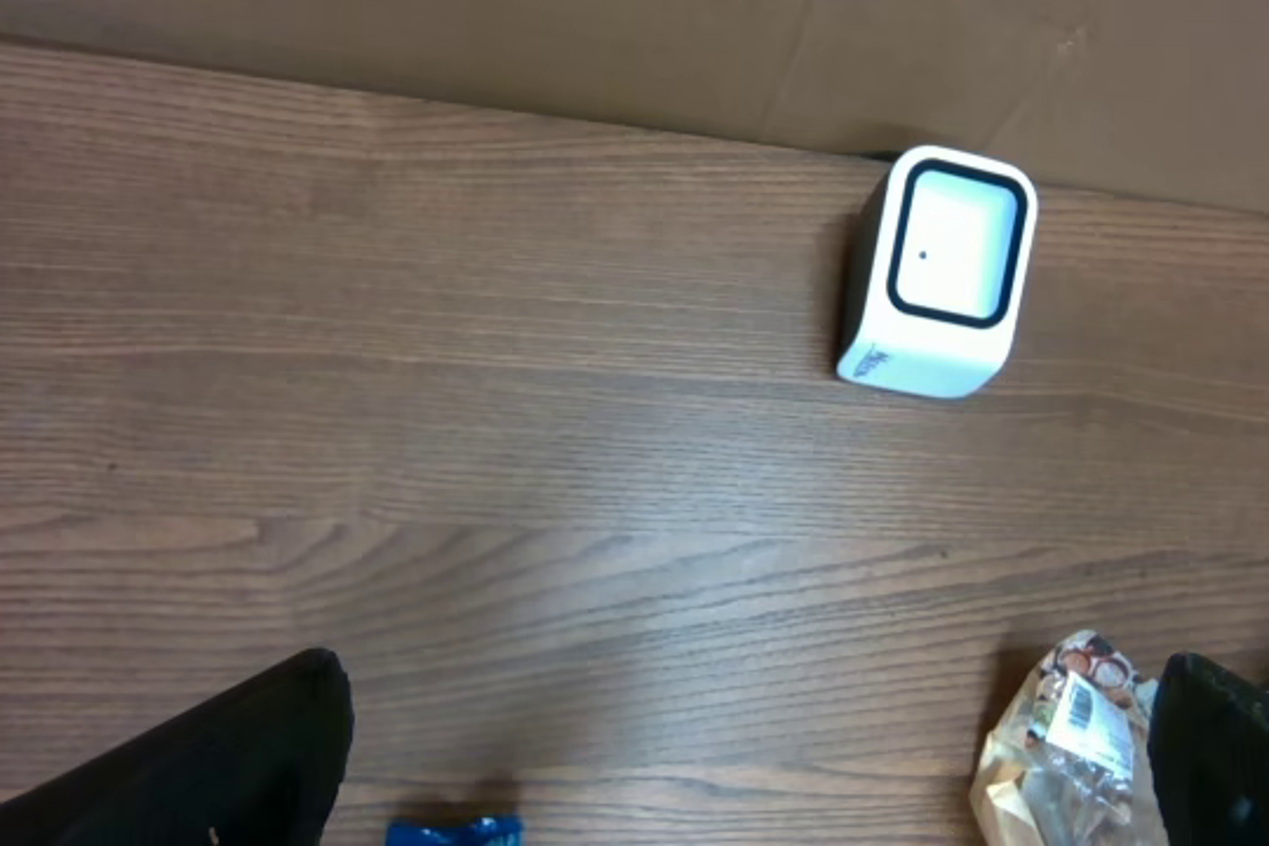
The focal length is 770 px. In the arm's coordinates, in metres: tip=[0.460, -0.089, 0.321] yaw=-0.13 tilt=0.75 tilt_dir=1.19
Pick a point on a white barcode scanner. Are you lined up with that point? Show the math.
White barcode scanner: pixel (938, 262)
Spot straight below the gripper: (592, 647)
Error right in the picture ≈ 0.169 m
Error up in the picture ≈ 0.205 m
Picture right, in the arm's axes = (cos(yaw), sin(yaw)) = (cos(-0.13), sin(-0.13)) = (0.992, -0.130)
Picture up, in the arm's axes = (-sin(yaw), cos(yaw)) = (0.130, 0.992)
Move = error right · picture right + error up · picture up = 0.169 · (0.992, -0.130) + 0.205 · (0.130, 0.992) = (0.194, 0.181) m
New position = tip + move = (0.460, -0.089) + (0.194, 0.181) = (0.654, 0.092) m
Distance to move = √(0.194² + 0.181²) = 0.265 m
Lined up (within 0.02 m)? 0.265 ≥ 0.02, so no
